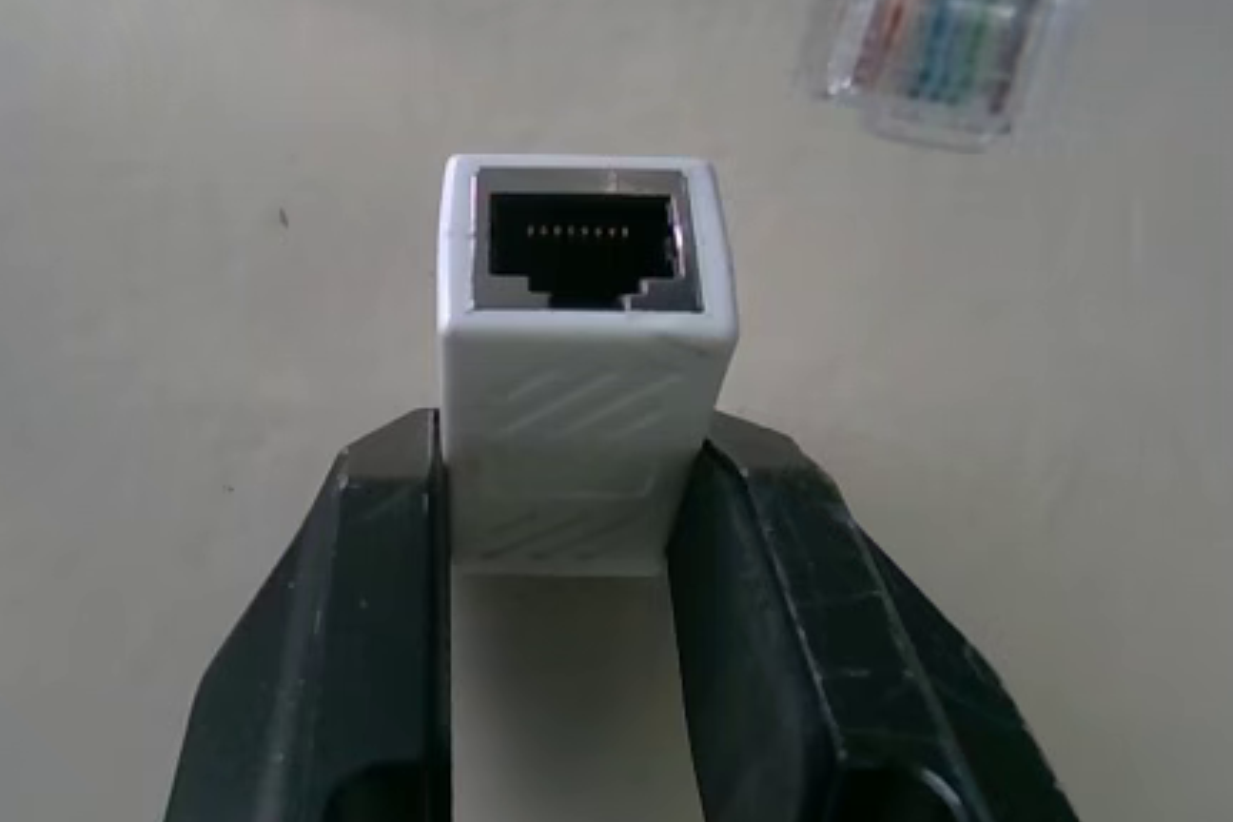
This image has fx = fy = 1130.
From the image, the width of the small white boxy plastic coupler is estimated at 20 mm.
